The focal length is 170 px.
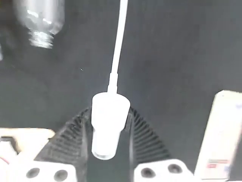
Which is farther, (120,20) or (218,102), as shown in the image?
(218,102)

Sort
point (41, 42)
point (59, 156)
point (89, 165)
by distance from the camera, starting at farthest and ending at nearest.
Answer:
point (89, 165) > point (41, 42) > point (59, 156)

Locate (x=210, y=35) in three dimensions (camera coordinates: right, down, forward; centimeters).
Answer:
(13.7, -8.0, 25.8)

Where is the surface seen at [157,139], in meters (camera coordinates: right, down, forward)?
(0.022, 0.028, 0.097)

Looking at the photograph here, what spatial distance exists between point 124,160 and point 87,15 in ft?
0.676

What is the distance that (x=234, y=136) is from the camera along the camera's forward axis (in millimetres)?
305

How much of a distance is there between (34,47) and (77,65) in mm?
51

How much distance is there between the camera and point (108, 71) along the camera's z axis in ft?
0.741

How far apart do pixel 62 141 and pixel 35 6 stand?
0.139m

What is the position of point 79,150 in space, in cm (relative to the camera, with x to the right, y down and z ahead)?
(-2.1, 3.2, 9.0)

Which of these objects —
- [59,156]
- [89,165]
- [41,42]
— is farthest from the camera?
[89,165]

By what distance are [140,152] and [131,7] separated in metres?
0.189

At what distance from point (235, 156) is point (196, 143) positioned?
97 millimetres

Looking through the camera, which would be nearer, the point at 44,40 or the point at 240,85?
the point at 44,40

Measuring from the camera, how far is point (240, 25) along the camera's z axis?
27.0cm

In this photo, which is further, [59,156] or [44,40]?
[44,40]

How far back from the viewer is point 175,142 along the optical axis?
27.2 centimetres

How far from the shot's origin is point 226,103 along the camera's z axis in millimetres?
287

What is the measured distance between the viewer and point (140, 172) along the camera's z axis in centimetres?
7.4

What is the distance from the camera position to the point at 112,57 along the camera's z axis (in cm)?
22.4

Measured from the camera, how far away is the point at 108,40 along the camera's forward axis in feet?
0.718

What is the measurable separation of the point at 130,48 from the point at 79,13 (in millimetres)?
76

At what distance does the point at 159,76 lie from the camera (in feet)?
0.809
